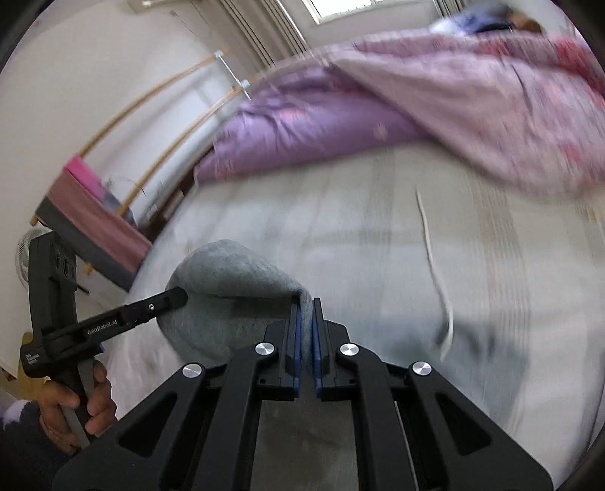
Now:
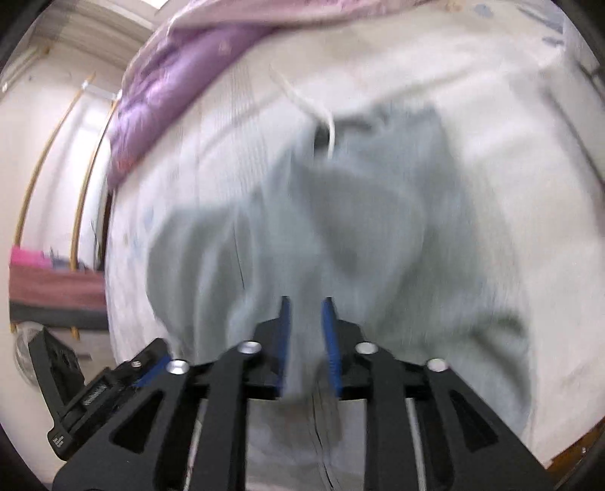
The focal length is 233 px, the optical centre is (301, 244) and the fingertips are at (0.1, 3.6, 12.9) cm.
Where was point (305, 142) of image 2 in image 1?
[426, 332]
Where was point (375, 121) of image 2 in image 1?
[484, 347]
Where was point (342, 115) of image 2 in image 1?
[463, 320]
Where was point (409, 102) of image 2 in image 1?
[516, 333]
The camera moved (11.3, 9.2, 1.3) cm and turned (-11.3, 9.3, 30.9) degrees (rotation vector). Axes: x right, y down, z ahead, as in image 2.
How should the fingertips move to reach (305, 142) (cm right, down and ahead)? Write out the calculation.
Match in image 1: (426, 332)
Lens distortion: too large to triangulate
Estimated depth ≈ 24.3 cm
Right of the camera ≈ 0.4 cm
Down from the camera ≈ -11.4 cm
From the fingertips = (right, down, depth) - fingertips = (0.4, -11.4, 24.3) - (0.1, 3.6, 12.9) = (0.3, -15.0, 11.4) cm
Between the fingers? no
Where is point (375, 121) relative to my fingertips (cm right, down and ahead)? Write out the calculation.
Match in image 1: (484, 347)
Lens distortion: too large to triangulate
Estimated depth ≈ 23.3 cm
Right of the camera ≈ 8.6 cm
Down from the camera ≈ -14.3 cm
From the fingertips = (right, down, depth) - fingertips = (8.6, -14.3, 23.3) - (0.1, 3.6, 12.9) = (8.5, -17.9, 10.4) cm
Between the fingers? no
